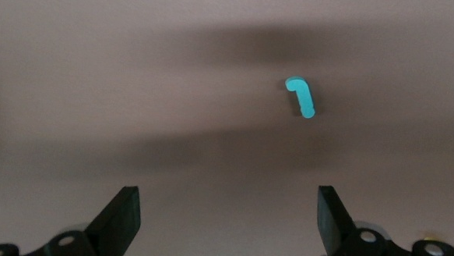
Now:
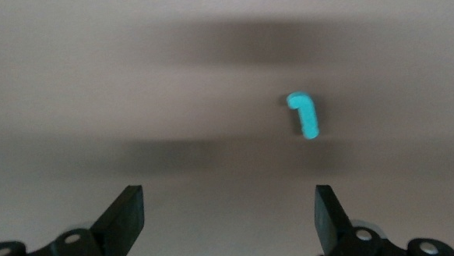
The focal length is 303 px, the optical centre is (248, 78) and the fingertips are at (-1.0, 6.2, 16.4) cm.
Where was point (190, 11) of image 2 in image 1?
[194, 9]
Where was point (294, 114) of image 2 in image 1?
[292, 96]
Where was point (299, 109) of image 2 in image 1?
[297, 91]
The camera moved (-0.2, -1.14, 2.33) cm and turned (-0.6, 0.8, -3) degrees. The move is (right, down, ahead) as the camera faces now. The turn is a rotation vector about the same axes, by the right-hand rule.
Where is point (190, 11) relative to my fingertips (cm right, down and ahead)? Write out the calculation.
Match in image 1: (194, 9)
Lens distortion: small
With the camera's turn undone = (194, 9) rotated by (0.6, -0.8, 3) degrees = (193, 3)
Shift in y = 3 - 11 = -8 px, too small to triangulate
Depth ~ 19.1 cm
Right of the camera = (x - centre x) * depth / focal length = (190 - 248) * 19.1 / 303 = -3.7 cm
Down from the camera = (y - centre y) * depth / focal length = (11 - 78) * 19.1 / 303 = -4.2 cm
Offset = (right, down, depth) - fingertips = (-3.7, -4.2, 19.1) - (-1.0, 6.2, 16.4) = (-2.7, -10.4, 2.7) cm
Between the fingers? no
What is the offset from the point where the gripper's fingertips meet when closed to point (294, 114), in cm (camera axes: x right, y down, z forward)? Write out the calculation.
Match in image 1: (292, 96)
Lens distortion: small
With the camera's turn undone = (292, 96) rotated by (0.6, -0.8, 3) degrees = (287, 95)
Shift in y = 95 - 114 = -19 px
Pixels from centre = 95 - 78 = 17 px
Depth = (focal length * move down - pixels from centre * move ahead) / shift = (303 * (-1.14) - 17 * 2.33) / (-19) = (-345.42 - 39.61) / (-19) = -385.03 / (-19) = 20.3 cm
Right of the camera = (x - centre x) * depth / focal length = (294 - 248) * 20.3 / 303 = 3.1 cm
Down from the camera = (y - centre y) * depth / focal length = (114 - 78) * 20.3 / 303 = 2.4 cm
Offset = (right, down, depth) - fingertips = (3.1, 2.4, 20.3) - (-1.0, 6.2, 16.4) = (4.1, -3.8, 3.9) cm
Between the fingers? no
